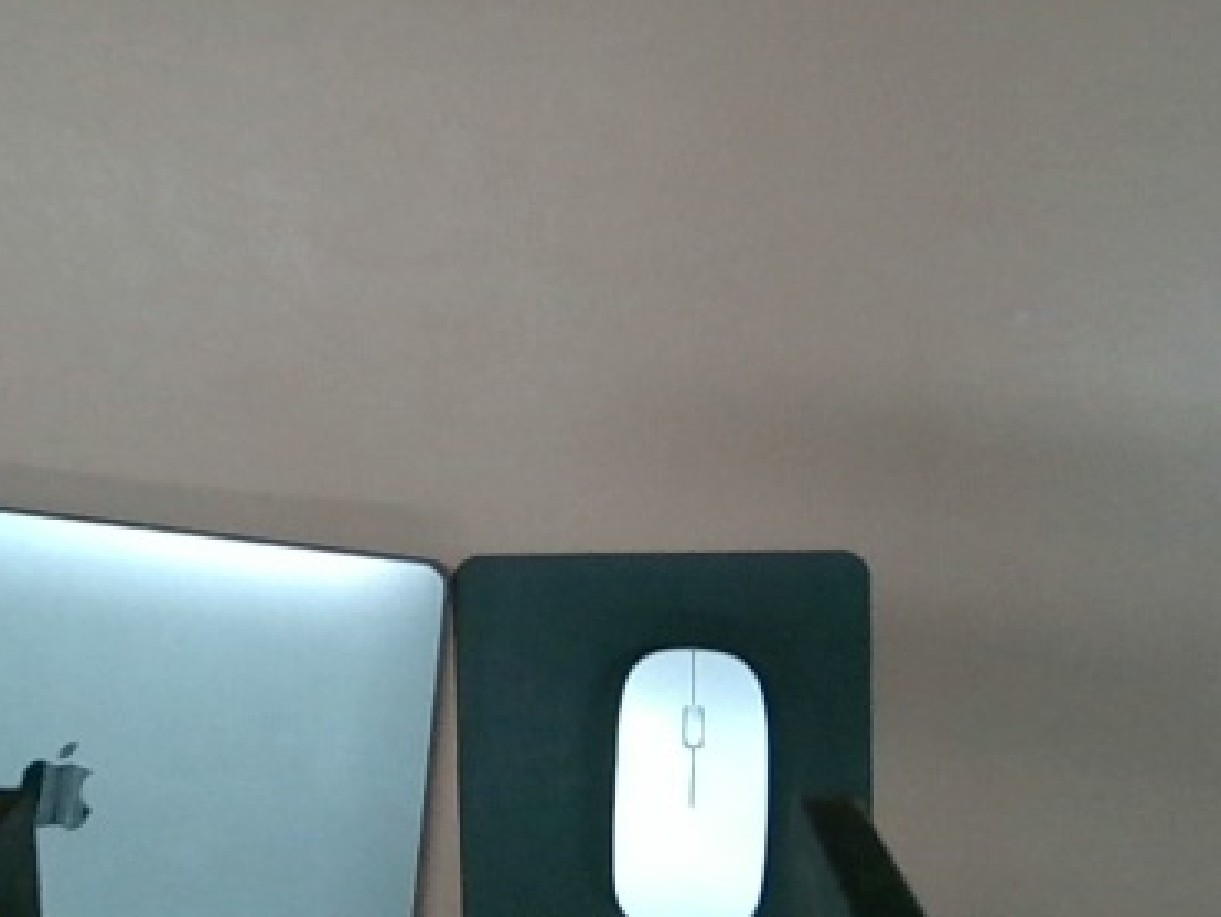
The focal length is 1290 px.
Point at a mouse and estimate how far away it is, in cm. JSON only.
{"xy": [693, 723], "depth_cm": 49.0}
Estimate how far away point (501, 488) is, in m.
0.514
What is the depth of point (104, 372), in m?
0.525
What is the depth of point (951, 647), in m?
0.503
